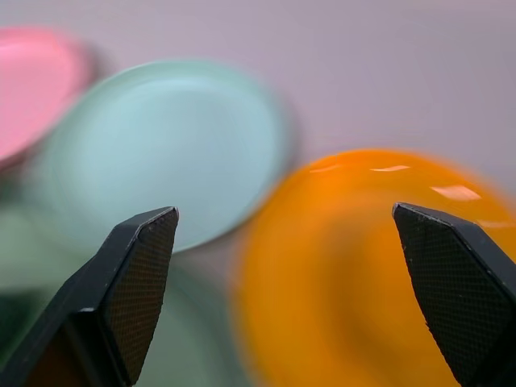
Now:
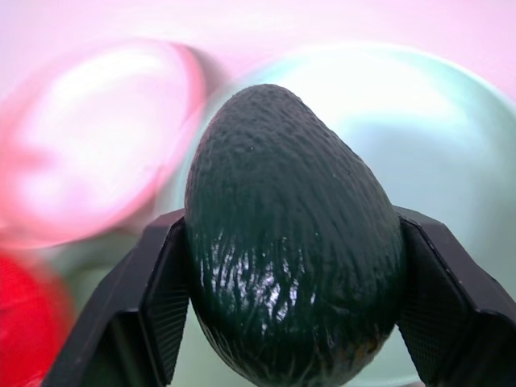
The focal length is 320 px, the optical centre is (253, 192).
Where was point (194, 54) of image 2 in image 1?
[97, 56]
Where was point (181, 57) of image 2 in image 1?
[83, 56]
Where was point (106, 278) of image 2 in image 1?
on the gripper
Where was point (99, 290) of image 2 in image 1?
on the gripper
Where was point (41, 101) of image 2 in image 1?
out of view
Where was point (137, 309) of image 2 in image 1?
on the gripper
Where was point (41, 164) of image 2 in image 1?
out of view
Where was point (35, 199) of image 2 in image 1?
out of view
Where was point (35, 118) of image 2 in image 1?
out of view
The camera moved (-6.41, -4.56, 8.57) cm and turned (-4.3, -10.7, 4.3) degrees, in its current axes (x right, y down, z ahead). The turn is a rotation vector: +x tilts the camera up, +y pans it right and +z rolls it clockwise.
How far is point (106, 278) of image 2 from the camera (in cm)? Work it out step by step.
In image 1: it moves with the camera, so can't triangulate
Estimated depth: about 6.3 cm
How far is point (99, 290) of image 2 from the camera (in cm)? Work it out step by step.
In image 1: it moves with the camera, so can't triangulate
Estimated depth: about 6.1 cm
